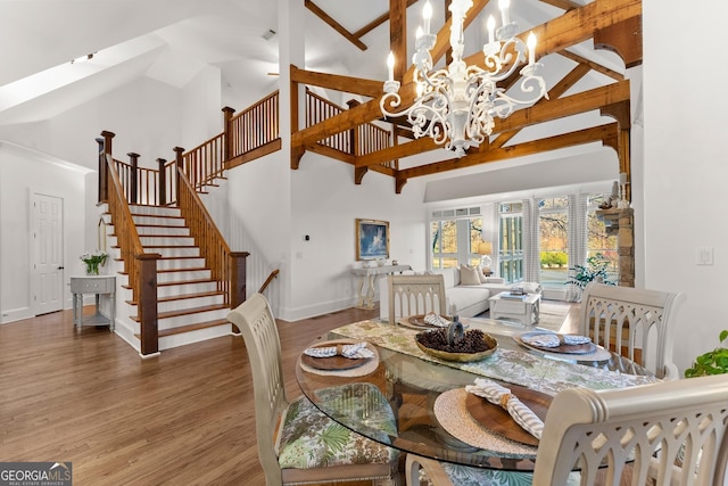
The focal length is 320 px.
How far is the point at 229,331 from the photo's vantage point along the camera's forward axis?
4223 millimetres

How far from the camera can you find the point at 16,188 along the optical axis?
5113mm

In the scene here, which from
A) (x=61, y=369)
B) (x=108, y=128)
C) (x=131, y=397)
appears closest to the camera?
(x=131, y=397)

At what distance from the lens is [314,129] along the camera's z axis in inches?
187

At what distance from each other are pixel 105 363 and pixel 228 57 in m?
6.64

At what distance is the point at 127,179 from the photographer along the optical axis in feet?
20.5

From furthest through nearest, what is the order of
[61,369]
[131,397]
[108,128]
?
1. [108,128]
2. [61,369]
3. [131,397]

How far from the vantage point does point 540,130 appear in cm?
681

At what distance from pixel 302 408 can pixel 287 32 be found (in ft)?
18.7

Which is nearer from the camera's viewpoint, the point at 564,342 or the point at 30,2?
the point at 564,342

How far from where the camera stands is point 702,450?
23.4 inches

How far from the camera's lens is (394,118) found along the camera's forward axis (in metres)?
6.61

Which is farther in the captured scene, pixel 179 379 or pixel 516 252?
pixel 516 252

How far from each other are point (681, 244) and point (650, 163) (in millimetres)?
554

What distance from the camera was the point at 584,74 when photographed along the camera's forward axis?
5.84 m

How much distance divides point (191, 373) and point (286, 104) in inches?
164

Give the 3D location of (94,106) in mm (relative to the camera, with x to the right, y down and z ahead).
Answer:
(-5595, -2839, 6605)

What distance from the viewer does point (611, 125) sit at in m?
5.07

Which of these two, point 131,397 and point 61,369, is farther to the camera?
point 61,369

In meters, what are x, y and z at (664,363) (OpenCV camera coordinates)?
(1.40, 0.56, 1.48)

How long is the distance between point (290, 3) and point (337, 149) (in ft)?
7.78

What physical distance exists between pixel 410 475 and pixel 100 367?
3406 millimetres

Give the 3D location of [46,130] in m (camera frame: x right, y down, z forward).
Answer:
(-5.69, -2.02, 5.69)
